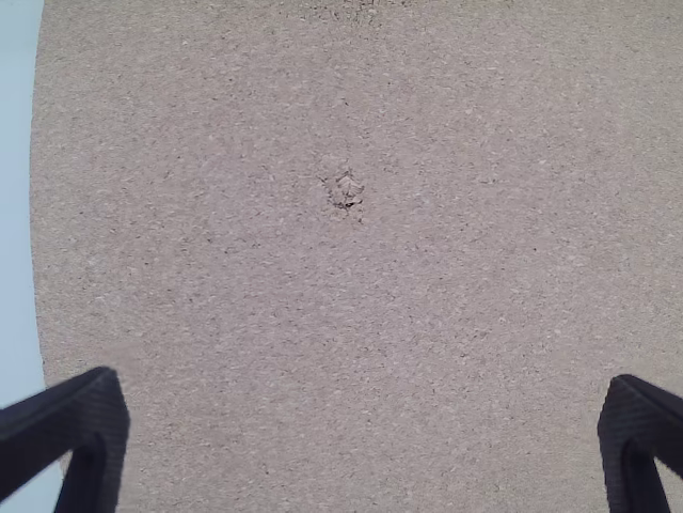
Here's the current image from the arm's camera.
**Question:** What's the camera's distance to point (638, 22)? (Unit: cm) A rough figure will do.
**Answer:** 22 centimeters

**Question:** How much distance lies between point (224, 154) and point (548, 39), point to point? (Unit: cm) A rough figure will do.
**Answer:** 13 centimeters

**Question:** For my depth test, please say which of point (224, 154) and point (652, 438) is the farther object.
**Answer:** point (224, 154)

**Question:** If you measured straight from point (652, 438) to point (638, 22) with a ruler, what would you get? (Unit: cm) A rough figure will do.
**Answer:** 21 centimeters

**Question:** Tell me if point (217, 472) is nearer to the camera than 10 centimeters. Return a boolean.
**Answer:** false

